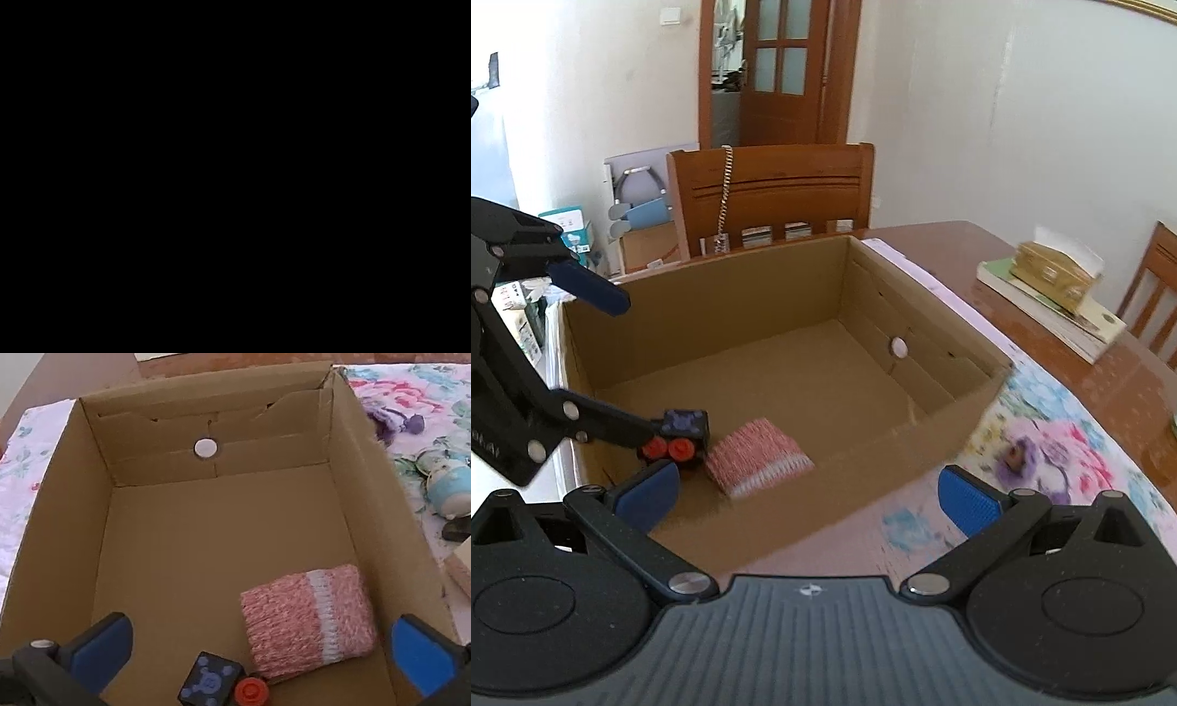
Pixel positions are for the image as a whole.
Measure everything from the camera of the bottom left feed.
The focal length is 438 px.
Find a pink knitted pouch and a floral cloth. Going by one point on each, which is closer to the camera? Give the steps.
Pink knitted pouch: pixel (308, 621), depth: about 26.2 cm
Floral cloth: pixel (456, 397), depth: about 47.5 cm
Compare the depths: 26.2 < 47.5
Answer: pink knitted pouch
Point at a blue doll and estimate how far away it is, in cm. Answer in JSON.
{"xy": [453, 485], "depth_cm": 32.5}
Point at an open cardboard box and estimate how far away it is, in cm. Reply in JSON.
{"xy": [362, 449], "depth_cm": 29.4}
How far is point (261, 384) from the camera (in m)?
0.345
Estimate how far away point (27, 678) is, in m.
0.076
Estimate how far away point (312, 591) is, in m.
0.273
